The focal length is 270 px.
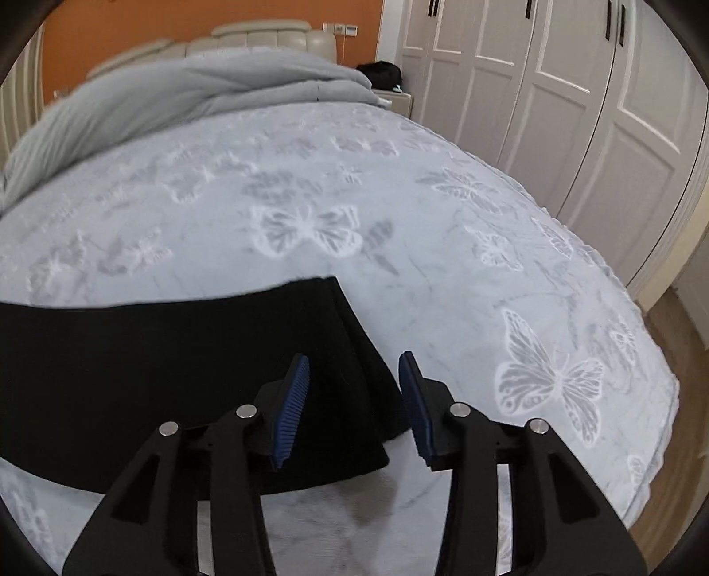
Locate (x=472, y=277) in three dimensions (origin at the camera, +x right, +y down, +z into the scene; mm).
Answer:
(108, -9, 229)

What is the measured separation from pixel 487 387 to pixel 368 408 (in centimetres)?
8.5

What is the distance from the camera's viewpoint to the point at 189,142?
0.46 m

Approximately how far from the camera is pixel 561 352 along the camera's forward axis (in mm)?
179

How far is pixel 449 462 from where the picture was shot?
0.205ft

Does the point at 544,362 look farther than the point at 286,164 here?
No

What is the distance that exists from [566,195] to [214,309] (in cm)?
114.6

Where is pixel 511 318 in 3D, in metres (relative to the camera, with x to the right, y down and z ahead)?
(0.133, 0.025, 0.200)

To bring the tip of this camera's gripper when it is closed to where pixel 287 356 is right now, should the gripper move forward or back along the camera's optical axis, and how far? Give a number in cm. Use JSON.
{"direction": "forward", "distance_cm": 2.2}

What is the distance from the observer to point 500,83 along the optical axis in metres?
0.86

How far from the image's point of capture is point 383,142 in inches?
18.82

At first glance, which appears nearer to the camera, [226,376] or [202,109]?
[226,376]

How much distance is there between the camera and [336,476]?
0.374 ft

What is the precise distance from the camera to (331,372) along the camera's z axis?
14.4 centimetres

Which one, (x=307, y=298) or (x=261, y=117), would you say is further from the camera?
(x=261, y=117)

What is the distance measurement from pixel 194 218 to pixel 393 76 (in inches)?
72.98

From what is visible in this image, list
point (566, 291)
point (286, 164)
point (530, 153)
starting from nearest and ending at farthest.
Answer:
point (566, 291) → point (286, 164) → point (530, 153)

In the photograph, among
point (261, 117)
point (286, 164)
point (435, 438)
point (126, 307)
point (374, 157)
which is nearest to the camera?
point (435, 438)

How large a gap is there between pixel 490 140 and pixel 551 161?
1.199 feet

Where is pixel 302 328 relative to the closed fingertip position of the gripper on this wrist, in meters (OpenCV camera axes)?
(-0.032, -0.012, 0.036)

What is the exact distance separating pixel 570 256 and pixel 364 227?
0.957ft

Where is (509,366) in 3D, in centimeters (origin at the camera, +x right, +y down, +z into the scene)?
(11.3, 5.7, 16.8)

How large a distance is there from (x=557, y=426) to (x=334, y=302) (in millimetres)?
188

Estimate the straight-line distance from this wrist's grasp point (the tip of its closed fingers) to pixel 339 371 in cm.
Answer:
2.0

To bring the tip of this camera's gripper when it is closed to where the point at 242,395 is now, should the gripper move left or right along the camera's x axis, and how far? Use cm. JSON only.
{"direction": "left", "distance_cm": 6.1}

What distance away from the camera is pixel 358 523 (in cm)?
10.0

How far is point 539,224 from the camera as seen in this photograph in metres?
0.33
